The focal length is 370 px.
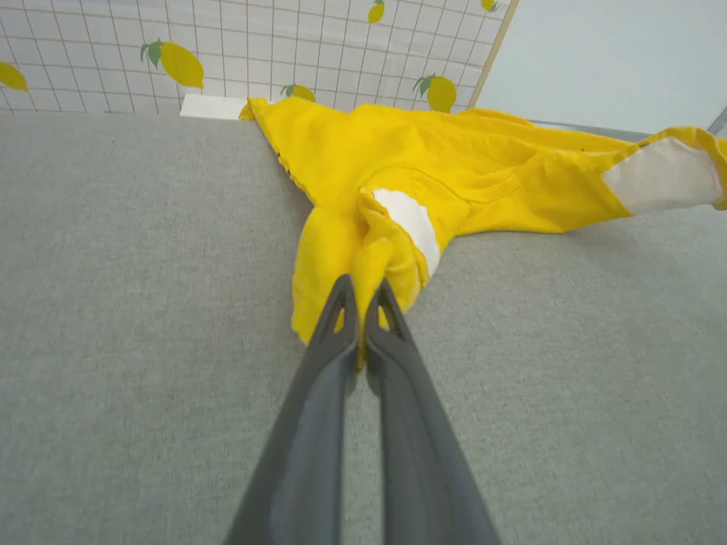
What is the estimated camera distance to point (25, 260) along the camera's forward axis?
0.22 m

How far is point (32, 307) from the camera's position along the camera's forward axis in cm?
20.2

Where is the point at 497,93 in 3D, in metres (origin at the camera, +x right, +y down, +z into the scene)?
(0.405, -0.547, 1.131)

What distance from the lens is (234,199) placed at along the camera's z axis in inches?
11.16

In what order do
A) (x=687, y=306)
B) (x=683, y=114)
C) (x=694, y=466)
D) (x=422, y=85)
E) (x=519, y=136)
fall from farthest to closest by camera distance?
(x=683, y=114)
(x=422, y=85)
(x=519, y=136)
(x=687, y=306)
(x=694, y=466)

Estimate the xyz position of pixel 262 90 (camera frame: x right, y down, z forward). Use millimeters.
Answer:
(-224, -404, 798)

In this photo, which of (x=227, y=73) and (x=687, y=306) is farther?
(x=227, y=73)

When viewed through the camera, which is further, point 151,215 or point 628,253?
point 628,253

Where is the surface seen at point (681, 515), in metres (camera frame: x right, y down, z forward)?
(0.174, 0.134, 0.205)

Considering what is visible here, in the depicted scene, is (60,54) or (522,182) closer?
(522,182)

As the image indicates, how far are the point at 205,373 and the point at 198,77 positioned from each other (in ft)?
2.52

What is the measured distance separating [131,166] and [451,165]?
0.28 metres

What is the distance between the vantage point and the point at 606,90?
3.955 ft

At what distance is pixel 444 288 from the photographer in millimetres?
263

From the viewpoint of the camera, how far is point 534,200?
1.033 feet

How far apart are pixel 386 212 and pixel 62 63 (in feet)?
2.81

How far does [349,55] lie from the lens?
781mm

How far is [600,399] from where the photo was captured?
0.23 meters

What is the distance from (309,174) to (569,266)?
0.22 metres

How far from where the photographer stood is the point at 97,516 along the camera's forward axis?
0.498ft

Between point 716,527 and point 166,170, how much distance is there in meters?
0.43

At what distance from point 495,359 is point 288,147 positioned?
248 mm

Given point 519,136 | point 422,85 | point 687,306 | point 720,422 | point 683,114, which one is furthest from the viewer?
point 683,114
